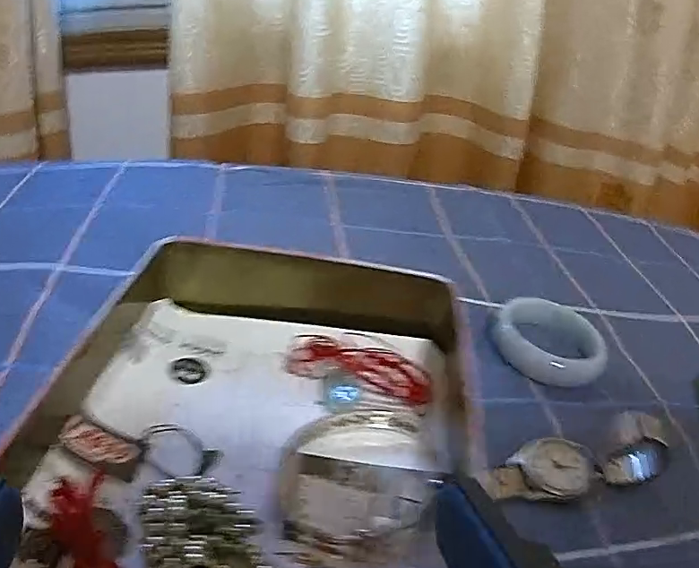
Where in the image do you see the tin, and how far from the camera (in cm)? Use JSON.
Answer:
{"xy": [458, 357], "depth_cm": 22.4}

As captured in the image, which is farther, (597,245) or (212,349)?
(597,245)

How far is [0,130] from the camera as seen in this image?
2.086 ft

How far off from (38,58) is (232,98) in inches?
11.81

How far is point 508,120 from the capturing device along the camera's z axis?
2.699 ft

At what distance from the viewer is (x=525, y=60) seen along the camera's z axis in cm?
76.8

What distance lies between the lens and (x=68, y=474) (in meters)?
0.18

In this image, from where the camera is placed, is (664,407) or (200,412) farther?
(664,407)

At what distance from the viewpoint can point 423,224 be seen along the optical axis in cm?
43.5

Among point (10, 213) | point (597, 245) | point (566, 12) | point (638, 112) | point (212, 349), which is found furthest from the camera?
point (638, 112)

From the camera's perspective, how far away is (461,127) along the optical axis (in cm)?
88.3

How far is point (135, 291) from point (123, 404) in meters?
0.05

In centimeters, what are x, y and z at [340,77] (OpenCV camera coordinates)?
(-0.2, -29.5, 75.3)

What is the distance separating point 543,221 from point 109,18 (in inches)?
28.81

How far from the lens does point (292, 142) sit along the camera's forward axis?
76.3 centimetres

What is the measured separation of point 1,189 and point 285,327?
308 millimetres

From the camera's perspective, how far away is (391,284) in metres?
0.27

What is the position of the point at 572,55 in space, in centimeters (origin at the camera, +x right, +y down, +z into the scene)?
(38.1, -37.1, 80.1)
